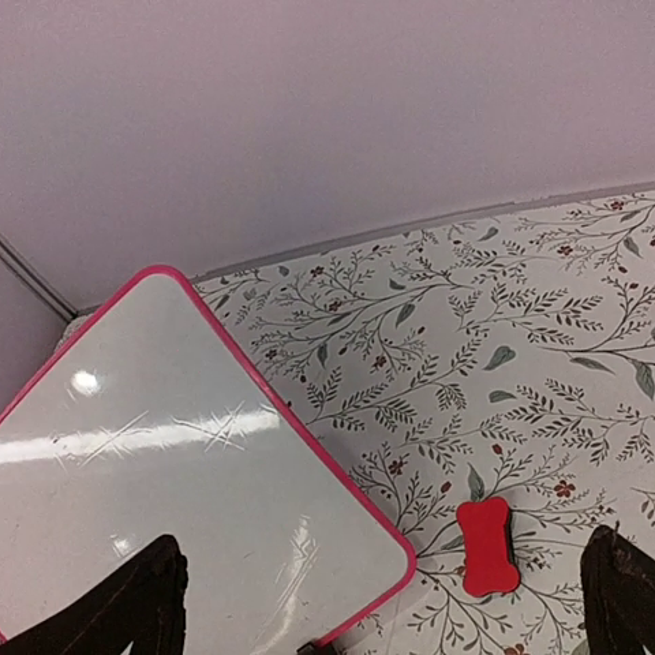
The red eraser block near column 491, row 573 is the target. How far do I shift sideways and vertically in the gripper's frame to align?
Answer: The in-plane displacement from the gripper axis to the red eraser block near column 491, row 573 amounts to 7.5 cm to the right and 18.0 cm down.
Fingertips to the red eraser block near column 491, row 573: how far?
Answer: The fingertips are 22.7 cm from the red eraser block near column 491, row 573.
